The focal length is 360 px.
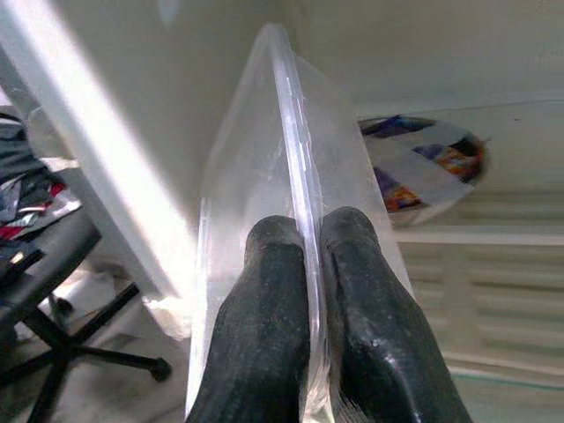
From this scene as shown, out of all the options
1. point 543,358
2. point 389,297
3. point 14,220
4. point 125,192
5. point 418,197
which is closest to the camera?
point 389,297

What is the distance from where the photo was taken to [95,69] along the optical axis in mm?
175

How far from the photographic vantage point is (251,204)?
0.188 m

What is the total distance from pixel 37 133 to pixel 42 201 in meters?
0.700

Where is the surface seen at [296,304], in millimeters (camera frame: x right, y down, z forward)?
(3, 16, 62)

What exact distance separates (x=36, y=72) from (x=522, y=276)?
1.543 ft

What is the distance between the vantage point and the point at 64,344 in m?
0.932

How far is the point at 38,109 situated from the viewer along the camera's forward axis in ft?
0.508

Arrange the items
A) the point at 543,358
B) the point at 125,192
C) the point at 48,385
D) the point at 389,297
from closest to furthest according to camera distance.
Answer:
the point at 389,297
the point at 125,192
the point at 543,358
the point at 48,385

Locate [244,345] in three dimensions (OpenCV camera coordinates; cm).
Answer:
(-0.5, 2.1, 5.6)

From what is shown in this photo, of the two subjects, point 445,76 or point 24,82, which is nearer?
point 24,82

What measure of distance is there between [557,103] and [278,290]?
48.0cm

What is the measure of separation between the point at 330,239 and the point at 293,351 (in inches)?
1.14

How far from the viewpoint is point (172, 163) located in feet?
0.752

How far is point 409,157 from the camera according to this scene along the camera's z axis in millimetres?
295

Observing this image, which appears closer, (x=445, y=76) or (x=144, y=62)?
(x=144, y=62)

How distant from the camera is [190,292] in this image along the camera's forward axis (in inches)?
9.83

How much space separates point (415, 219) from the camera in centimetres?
25.4

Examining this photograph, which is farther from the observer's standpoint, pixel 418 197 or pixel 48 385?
pixel 48 385

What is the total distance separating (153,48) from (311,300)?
19.8 cm

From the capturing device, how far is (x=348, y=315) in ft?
0.199

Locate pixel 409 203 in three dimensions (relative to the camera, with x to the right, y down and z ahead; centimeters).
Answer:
(9.3, -0.4, 25.5)
